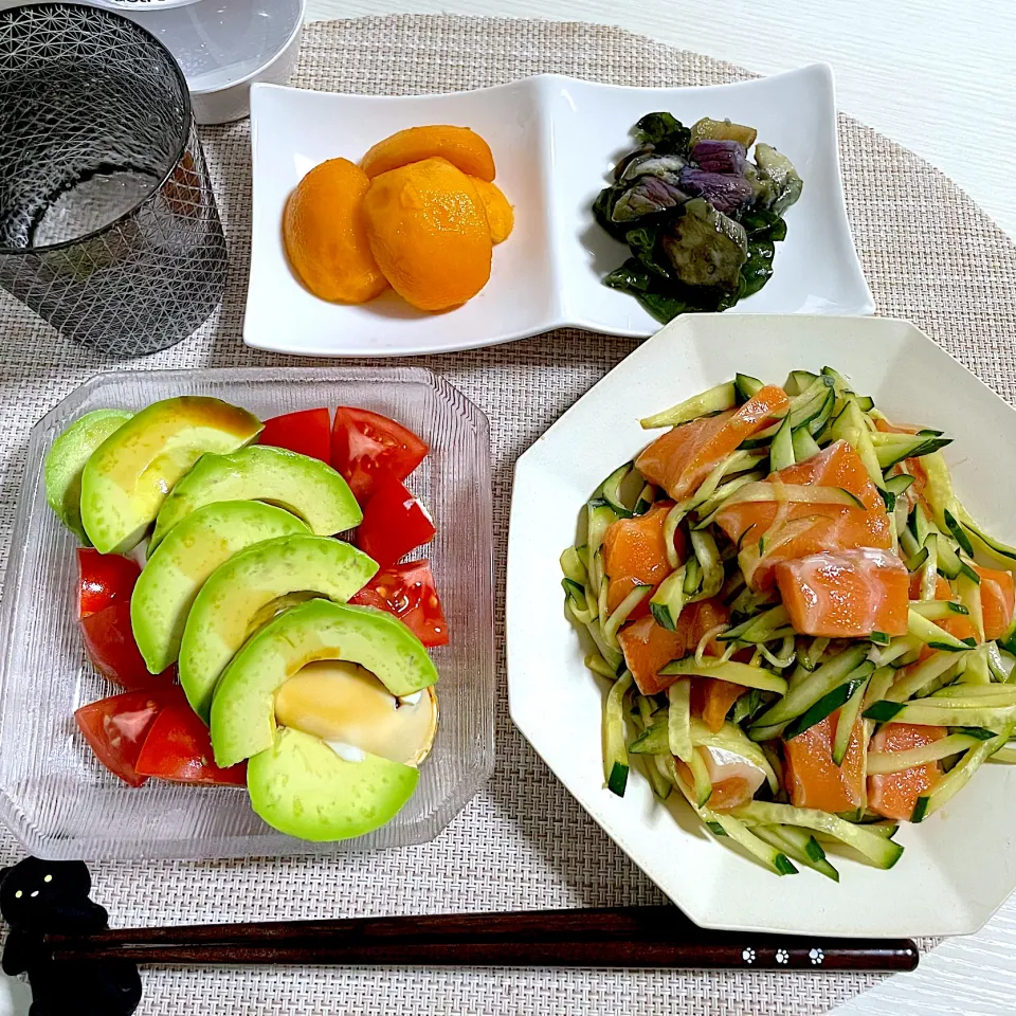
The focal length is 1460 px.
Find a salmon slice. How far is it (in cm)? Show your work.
Pixel: (808, 518)
Endpoints: (738, 556), (875, 488)
Apparent size = sqrt((875 - 738)^2 + (556 - 488)^2) = 153 px
True size ≈ 4.1 cm
Distance = focal length * true size / apparent size = 1460 * 4.1 / 153 = 39.1 cm
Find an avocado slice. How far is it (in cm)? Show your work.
Pixel: (302, 649)
Endpoints: (211, 714), (403, 626)
Apparent size = sqrt((403 - 211)^2 + (714 - 626)^2) = 211 px
True size ≈ 5.3 cm
Distance = focal length * true size / apparent size = 1460 * 5.3 / 211 = 36.7 cm
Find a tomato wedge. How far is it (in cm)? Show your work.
Pixel: (184, 750)
Endpoints: (150, 729), (243, 785)
Apparent size = sqrt((243 - 150)^2 + (785 - 729)^2) = 109 px
True size ≈ 2.8 cm
Distance = focal length * true size / apparent size = 1460 * 2.8 / 109 = 37.5 cm
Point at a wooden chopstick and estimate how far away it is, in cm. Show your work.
Pixel: (490, 945)
Endpoints: (52, 939), (915, 951)
Apparent size = sqrt((915 - 52)^2 + (951 - 939)^2) = 863 px
True size ≈ 23.3 cm
Distance = focal length * true size / apparent size = 1460 * 23.3 / 863 = 39.4 cm
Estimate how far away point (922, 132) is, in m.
0.517
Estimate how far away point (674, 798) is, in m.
0.393
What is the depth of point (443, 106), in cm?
47.6
